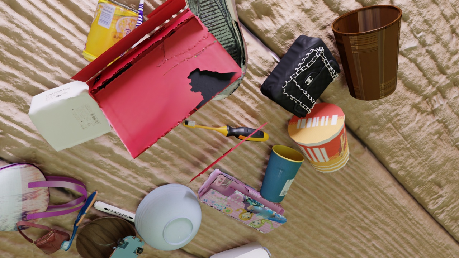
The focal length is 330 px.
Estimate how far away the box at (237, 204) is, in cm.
78.2
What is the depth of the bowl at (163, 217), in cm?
71.2
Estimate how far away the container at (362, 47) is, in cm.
71.0
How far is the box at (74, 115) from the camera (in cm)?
59.2
